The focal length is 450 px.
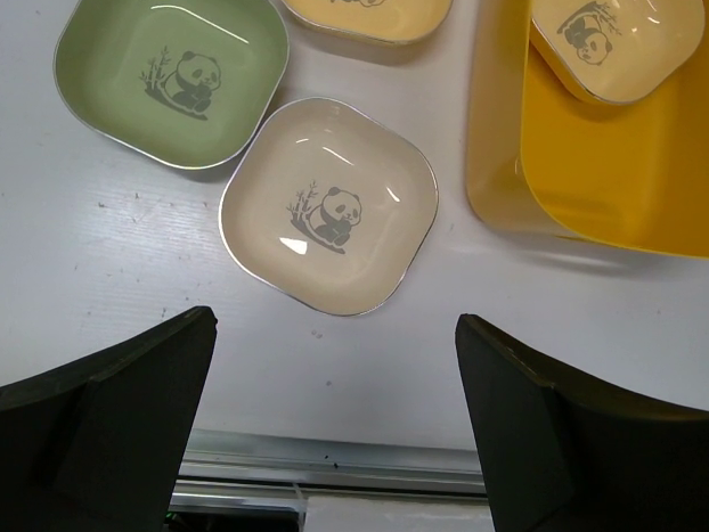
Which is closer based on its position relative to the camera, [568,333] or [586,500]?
[586,500]

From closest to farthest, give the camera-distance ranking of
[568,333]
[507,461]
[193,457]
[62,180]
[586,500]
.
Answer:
[586,500] → [507,461] → [62,180] → [193,457] → [568,333]

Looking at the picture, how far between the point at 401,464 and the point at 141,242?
0.28 m

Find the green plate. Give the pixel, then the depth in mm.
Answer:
[171,76], 340 mm

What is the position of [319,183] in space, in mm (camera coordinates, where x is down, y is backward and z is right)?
(-65, -357, -28)

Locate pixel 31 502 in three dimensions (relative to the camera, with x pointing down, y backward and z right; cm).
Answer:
(3.7, -6.8, -5.0)

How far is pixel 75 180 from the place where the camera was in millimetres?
328

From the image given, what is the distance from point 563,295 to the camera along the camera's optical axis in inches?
15.38

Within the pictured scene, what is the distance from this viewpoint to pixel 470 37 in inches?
14.99

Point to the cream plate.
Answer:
(327, 205)

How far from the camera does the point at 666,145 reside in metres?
0.40

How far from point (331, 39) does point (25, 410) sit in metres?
0.36

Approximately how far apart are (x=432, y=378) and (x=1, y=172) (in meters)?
0.36

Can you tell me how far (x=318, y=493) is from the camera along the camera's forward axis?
35.2 centimetres

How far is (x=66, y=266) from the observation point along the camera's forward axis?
1.069 feet

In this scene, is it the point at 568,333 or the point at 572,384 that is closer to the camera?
the point at 572,384

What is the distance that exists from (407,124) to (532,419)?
12.58 inches

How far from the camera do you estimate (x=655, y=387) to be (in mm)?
404

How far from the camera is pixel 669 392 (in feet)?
1.33
